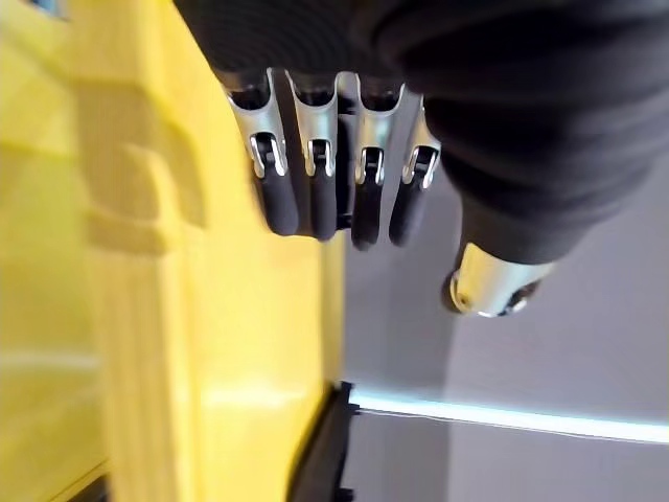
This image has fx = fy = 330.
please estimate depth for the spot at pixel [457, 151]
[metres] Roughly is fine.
0.06 metres

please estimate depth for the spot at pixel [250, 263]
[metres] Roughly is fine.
0.16 metres

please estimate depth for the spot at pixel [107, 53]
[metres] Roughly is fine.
0.09 metres

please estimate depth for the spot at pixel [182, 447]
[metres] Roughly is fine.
0.12 metres

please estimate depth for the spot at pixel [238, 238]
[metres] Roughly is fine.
0.15 metres

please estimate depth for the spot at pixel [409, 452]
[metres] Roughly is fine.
0.78 metres

